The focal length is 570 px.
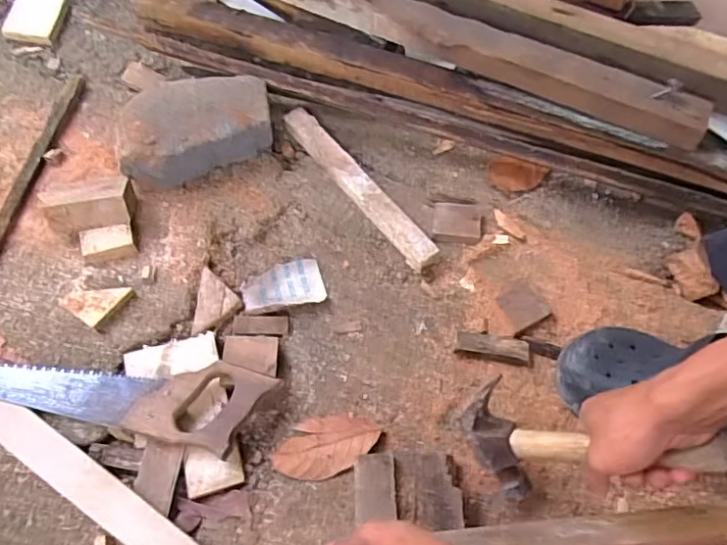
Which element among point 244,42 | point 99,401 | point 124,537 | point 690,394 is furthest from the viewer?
point 244,42

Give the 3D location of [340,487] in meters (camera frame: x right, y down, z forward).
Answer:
(-0.023, 0.221, 0.586)

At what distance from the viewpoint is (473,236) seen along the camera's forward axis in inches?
28.29

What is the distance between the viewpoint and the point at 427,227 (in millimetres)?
730

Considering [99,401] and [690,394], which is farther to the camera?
[99,401]

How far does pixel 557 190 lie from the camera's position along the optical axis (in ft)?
2.576

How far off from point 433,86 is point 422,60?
66 mm

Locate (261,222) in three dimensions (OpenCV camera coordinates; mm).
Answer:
(-133, -66, 744)

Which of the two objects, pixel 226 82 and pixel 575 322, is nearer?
pixel 575 322

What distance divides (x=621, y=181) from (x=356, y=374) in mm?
421

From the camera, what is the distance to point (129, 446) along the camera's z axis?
598 millimetres

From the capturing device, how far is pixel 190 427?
2.008 feet

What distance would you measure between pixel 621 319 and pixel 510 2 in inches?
17.99

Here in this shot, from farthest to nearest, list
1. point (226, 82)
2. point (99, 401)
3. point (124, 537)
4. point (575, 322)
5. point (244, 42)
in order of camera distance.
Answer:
1. point (244, 42)
2. point (226, 82)
3. point (575, 322)
4. point (99, 401)
5. point (124, 537)

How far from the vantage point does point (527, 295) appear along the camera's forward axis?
67.2 centimetres

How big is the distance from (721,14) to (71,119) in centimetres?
102.9

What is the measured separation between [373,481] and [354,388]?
126 millimetres

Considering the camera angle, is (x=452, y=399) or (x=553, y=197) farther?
(x=553, y=197)

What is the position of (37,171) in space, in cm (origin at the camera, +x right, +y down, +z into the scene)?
(-43.7, -13.6, 76.6)

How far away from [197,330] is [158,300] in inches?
2.42

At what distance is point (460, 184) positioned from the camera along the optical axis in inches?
30.79

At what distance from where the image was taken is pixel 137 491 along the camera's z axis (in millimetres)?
569

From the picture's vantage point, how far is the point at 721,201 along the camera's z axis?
72.1 cm
